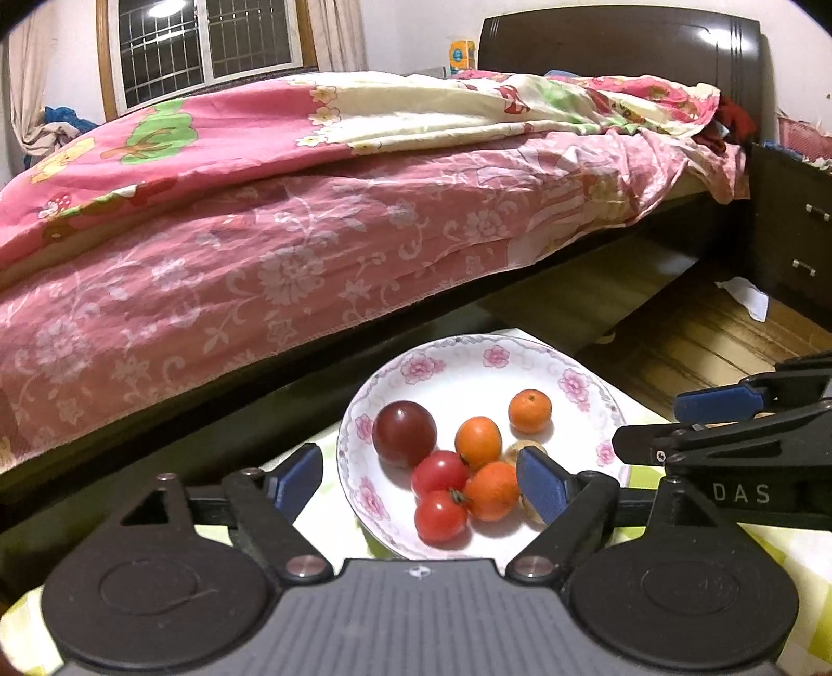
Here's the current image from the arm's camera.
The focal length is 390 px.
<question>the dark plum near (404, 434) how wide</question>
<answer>I'd estimate 4.0 centimeters.</answer>
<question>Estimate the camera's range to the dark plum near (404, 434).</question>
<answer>Estimated at 22.9 centimeters.</answer>
